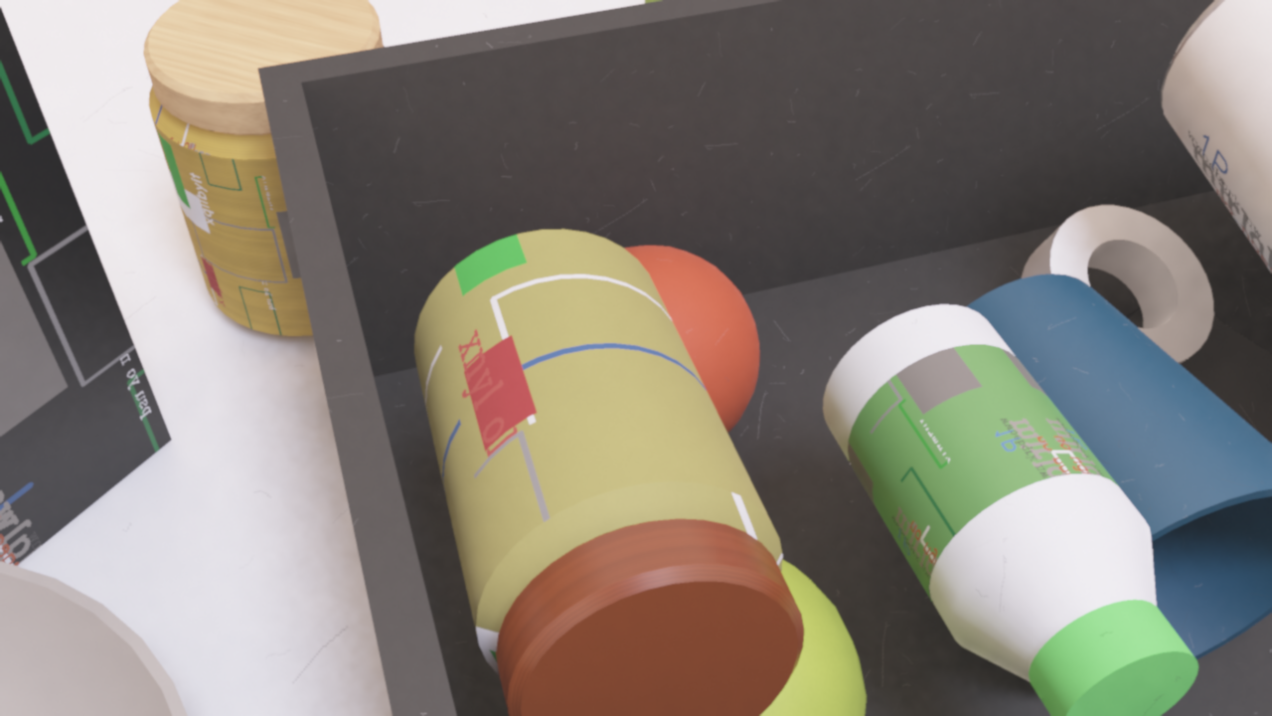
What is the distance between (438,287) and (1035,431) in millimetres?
136

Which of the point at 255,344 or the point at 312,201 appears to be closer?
the point at 312,201

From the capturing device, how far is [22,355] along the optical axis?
351mm

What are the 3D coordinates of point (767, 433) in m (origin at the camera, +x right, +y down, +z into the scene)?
(0.042, 0.024, 0.416)

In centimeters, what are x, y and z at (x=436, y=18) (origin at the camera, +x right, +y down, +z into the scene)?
(-9.1, -15.5, 59.0)

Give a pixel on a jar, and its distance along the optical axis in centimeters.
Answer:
[597,491], 22.8 centimeters

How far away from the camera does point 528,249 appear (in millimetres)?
287

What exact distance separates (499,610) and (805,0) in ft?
0.73

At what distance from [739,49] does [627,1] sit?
0.23m

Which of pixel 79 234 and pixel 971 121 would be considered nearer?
pixel 79 234

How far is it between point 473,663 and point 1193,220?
31.9cm

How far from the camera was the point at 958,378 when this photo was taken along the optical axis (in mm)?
293

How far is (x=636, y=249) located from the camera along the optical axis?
1.260 feet

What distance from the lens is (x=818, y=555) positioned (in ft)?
1.26

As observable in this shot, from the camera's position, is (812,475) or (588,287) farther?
(812,475)

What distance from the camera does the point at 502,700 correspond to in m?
0.35

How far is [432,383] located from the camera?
281 millimetres

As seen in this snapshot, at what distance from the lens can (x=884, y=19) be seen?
1.291 feet
